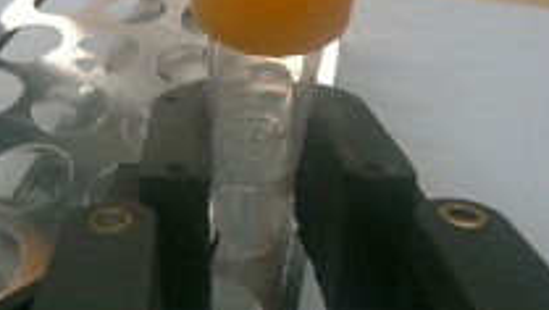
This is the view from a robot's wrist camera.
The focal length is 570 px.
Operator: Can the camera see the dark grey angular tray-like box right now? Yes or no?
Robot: No.
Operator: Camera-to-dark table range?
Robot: I don't see any dark table in this image.
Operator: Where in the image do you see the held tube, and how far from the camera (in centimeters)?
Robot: (266, 74), 6.7 centimeters
